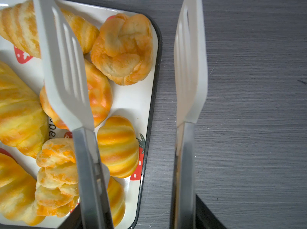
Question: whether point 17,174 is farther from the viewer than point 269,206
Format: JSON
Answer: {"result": false}

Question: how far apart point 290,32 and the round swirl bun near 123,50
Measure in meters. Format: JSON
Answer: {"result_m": 0.285}

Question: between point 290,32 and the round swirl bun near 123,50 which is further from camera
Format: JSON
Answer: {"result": "point 290,32"}

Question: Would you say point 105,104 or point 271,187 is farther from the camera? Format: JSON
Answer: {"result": "point 271,187"}

